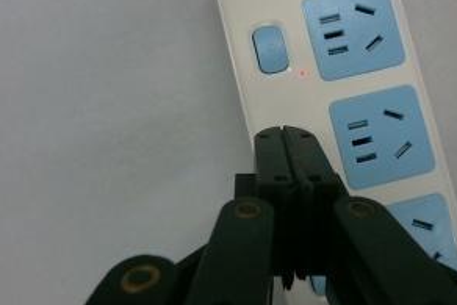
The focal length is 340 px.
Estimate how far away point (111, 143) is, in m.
0.153
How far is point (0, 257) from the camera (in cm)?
14.8
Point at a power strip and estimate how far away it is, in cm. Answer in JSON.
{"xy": [324, 64], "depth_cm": 13.0}
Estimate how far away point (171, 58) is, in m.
0.157
